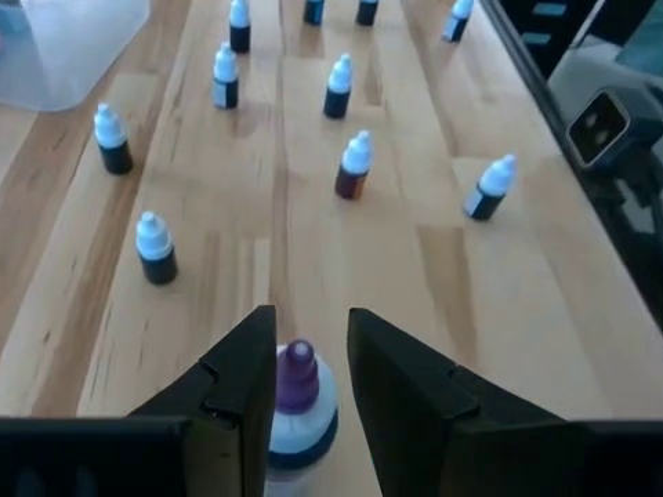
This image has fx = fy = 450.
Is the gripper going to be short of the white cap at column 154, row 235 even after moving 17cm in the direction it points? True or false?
false

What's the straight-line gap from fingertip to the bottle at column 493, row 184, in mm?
The Euclidean distance from the gripper fingertips to the bottle at column 493, row 184 is 226mm.

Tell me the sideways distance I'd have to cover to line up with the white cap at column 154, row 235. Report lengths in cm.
The arm's lateral step to align the jaws with the white cap at column 154, row 235 is 7.5cm left.

